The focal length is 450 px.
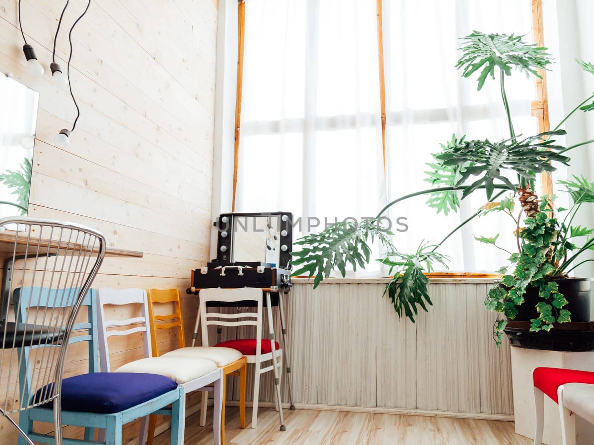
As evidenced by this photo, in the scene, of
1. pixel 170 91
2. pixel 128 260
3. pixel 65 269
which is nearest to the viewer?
pixel 65 269

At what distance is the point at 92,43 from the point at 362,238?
67.6 inches

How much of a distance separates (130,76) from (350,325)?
2.06 m

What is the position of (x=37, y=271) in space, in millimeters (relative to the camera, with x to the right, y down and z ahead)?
(-1035, 197, 1831)

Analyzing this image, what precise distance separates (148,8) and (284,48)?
47.7 inches

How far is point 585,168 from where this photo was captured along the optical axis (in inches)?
114

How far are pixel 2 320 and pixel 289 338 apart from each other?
2050 mm

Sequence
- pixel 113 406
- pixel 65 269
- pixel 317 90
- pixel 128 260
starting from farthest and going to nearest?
pixel 317 90, pixel 128 260, pixel 65 269, pixel 113 406

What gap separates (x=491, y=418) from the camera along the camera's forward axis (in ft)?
9.14

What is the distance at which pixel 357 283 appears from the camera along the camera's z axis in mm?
3114

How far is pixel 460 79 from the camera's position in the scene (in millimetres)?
3221

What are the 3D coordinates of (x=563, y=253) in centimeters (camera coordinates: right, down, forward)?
(135, 16, 224)

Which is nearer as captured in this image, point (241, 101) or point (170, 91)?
point (170, 91)

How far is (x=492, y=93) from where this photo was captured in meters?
3.15

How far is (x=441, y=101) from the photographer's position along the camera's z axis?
3264 mm

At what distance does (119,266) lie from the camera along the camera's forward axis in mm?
2290

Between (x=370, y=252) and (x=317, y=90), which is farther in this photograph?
(x=317, y=90)

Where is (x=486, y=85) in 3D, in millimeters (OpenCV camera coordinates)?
(1347, -972, 3162)

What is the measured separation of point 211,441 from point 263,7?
10.5 feet

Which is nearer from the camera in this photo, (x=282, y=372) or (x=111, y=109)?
(x=111, y=109)

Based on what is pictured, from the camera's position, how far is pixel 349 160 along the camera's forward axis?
3.35 metres

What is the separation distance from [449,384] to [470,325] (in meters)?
0.41

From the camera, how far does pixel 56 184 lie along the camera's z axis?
190 centimetres
